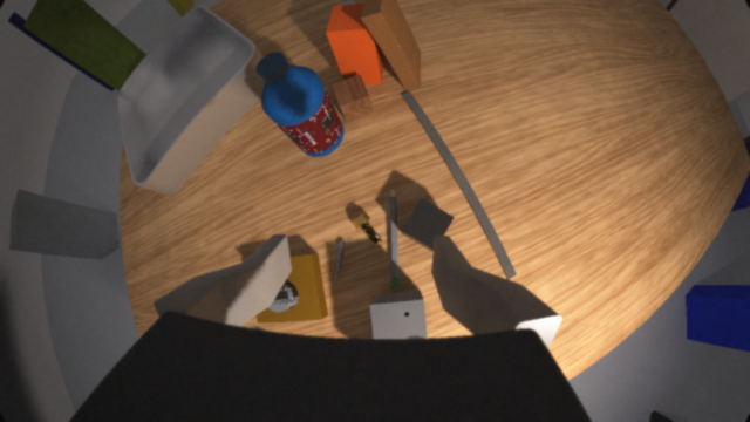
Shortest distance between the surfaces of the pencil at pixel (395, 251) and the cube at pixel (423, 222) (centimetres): 0.5 cm
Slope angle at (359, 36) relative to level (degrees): 90°
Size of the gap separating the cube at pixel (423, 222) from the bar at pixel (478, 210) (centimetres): 3.5 cm
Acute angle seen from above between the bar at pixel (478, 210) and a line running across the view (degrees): 63°
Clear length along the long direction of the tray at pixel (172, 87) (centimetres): 37.0 cm
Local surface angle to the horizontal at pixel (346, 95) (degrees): 0°
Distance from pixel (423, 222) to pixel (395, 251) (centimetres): 5.5 cm
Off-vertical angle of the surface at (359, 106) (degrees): 1°
